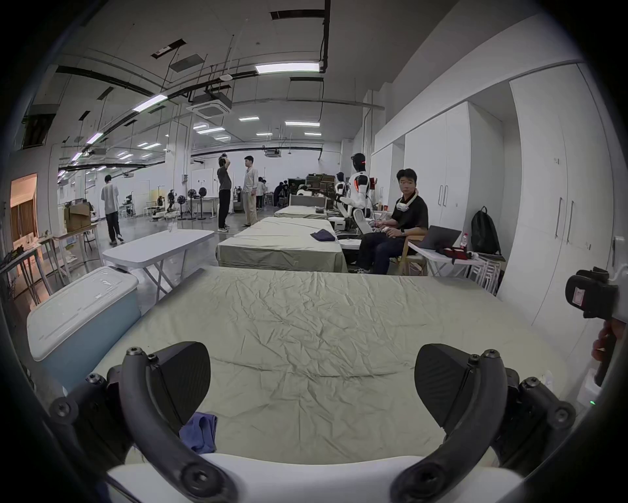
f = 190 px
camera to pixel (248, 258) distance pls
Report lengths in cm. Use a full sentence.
Relative to the camera, pixel (248, 258) sits at a depth of 155.7 cm.

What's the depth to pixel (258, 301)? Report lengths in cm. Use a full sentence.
From the lens, pixel (258, 301) is about 79.1 cm away.

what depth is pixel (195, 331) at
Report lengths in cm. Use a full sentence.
The range from the camera to pixel (195, 331) is 54.8 cm.

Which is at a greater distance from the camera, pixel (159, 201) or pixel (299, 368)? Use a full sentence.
Between pixel (299, 368) and pixel (159, 201), the one that lies farther from the camera is pixel (159, 201).

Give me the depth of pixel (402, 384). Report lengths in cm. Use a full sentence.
Looking through the camera, pixel (402, 384) is about 41.5 cm away.

